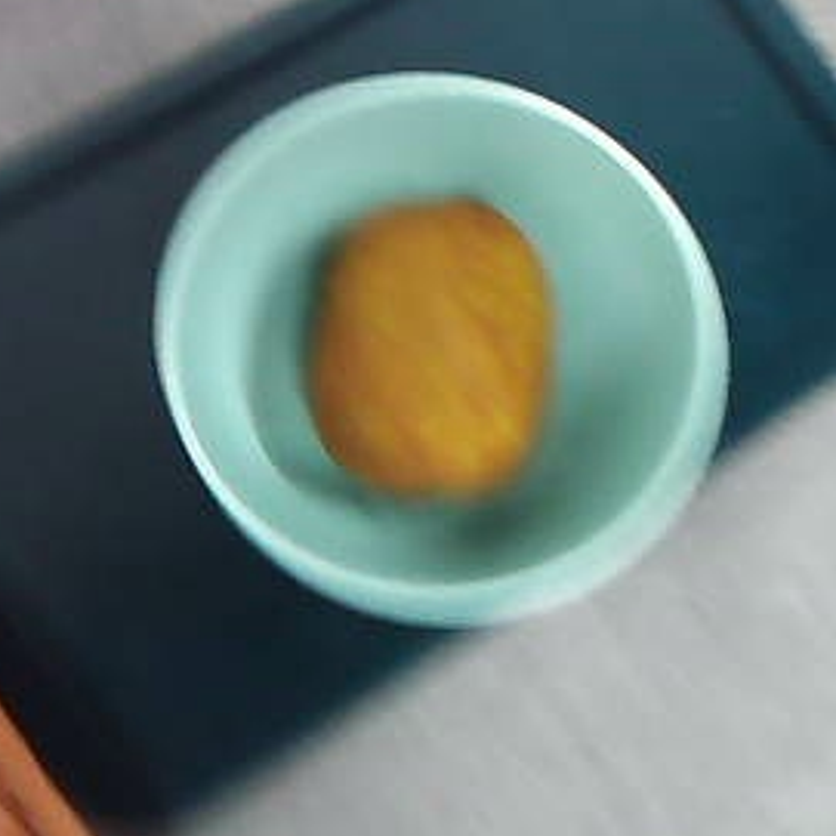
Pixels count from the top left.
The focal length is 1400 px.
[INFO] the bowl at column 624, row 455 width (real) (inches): 5.1
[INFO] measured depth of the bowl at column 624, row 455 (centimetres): 32.9
